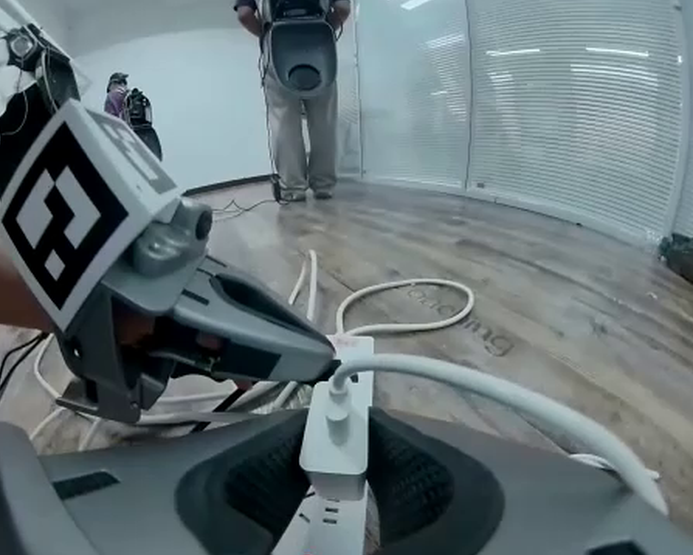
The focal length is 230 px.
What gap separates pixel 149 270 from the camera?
9.6 cm

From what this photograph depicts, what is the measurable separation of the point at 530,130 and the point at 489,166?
0.31 m

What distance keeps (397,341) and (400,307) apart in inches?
2.88

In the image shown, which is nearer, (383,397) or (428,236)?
(383,397)

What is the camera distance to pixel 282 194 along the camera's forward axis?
130.8 centimetres

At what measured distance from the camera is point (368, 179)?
7.125 ft

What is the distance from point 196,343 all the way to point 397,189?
171.7cm

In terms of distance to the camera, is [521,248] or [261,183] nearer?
[521,248]

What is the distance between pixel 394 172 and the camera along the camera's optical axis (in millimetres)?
1858

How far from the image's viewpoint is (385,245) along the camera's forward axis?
22.24 inches

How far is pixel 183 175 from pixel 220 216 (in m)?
2.78

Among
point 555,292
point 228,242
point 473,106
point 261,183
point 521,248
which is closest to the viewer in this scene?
point 555,292

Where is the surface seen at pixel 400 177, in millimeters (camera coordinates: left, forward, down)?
(-440, 1813, -819)

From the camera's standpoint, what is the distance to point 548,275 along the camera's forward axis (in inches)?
15.42

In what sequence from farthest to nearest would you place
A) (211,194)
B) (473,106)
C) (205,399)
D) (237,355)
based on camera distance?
(211,194) → (473,106) → (205,399) → (237,355)

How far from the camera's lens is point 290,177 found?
1.26m

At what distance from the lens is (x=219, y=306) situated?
11.7 cm

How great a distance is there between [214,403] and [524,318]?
401 mm

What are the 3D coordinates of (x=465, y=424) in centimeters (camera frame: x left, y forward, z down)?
(-10.3, 16.6, 12.5)

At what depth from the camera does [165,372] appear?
0.12 metres

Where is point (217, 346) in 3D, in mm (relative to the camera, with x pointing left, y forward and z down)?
(69, 112, 36)

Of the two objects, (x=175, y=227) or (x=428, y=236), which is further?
(x=428, y=236)

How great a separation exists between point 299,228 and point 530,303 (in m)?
0.66
